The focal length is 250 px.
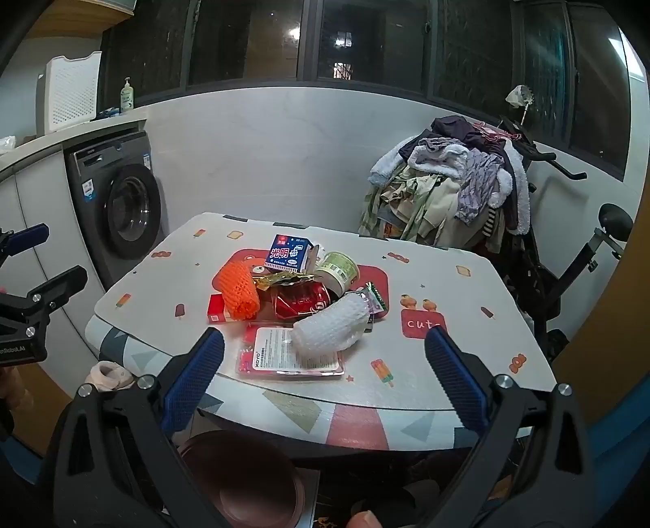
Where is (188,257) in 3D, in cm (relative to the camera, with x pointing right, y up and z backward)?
(-35.4, 0.8, -58.0)

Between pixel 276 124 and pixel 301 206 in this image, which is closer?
pixel 276 124

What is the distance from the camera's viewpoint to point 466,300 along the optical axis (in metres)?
0.51

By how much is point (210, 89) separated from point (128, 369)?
4.468ft

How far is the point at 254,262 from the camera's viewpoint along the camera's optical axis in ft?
1.93

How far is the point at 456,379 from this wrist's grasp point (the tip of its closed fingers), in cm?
7.1

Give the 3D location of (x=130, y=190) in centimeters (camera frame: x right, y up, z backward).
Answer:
(-102.6, 36.6, -98.3)

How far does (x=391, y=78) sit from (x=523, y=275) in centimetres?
131.1

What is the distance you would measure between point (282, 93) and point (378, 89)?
52.6 centimetres

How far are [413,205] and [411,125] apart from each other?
59.3 cm

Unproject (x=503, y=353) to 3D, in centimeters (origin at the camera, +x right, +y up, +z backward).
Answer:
(34.8, -18.3, -37.1)

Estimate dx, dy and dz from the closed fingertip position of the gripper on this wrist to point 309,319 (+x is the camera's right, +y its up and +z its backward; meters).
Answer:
(-0.025, -0.051, -0.235)

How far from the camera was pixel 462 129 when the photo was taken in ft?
3.00

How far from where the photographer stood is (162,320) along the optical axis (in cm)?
39.9

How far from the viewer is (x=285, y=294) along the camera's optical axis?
0.42 meters

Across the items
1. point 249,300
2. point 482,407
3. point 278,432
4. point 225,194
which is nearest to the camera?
point 482,407

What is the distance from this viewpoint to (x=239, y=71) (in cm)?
107.9

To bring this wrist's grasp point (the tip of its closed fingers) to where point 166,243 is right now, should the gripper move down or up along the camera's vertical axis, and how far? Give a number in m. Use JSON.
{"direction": "up", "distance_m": 0.084}

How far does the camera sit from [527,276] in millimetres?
827

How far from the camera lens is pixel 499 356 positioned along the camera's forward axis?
0.37 meters

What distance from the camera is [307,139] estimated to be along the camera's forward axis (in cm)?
119.6

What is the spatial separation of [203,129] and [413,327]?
1328mm

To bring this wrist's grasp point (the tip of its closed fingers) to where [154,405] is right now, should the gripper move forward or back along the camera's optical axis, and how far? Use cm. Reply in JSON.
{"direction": "back", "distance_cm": 7.2}

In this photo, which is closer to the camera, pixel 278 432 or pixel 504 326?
pixel 278 432

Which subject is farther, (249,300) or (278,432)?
(249,300)

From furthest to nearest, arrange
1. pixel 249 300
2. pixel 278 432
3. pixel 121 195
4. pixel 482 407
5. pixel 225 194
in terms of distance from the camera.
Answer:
pixel 225 194 → pixel 121 195 → pixel 249 300 → pixel 278 432 → pixel 482 407

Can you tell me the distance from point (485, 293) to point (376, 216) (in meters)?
0.79
